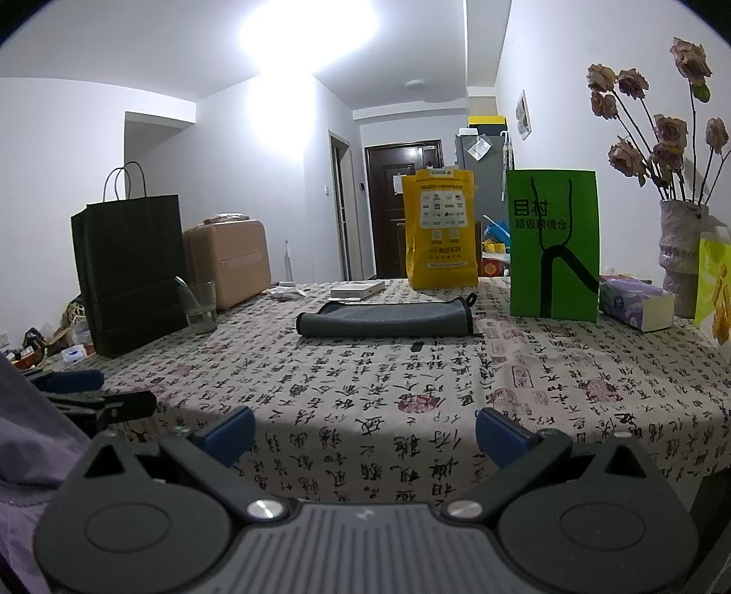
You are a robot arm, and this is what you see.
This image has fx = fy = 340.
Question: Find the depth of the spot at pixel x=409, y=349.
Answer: ~48.7 cm

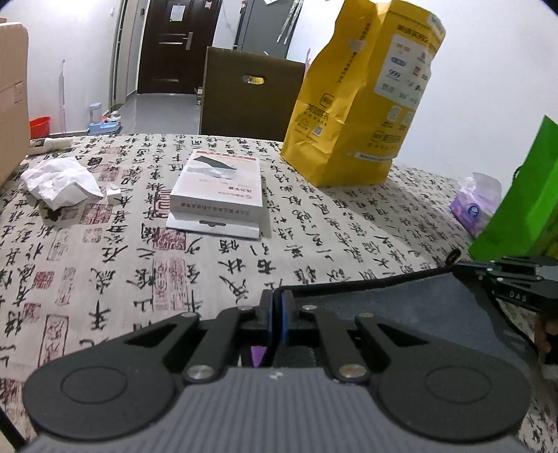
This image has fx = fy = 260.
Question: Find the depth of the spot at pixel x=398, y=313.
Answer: ~20.6 cm

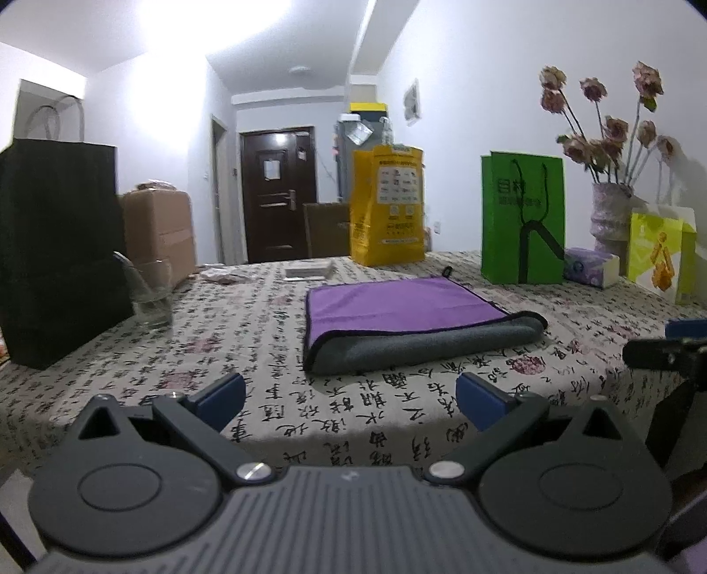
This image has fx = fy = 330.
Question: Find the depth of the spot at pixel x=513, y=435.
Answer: ~6.8 cm

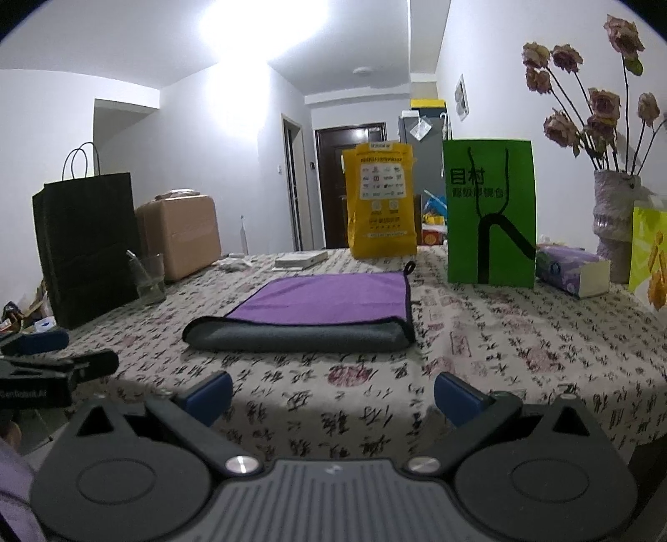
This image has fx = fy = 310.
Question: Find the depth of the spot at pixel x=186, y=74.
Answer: ~264.2 cm

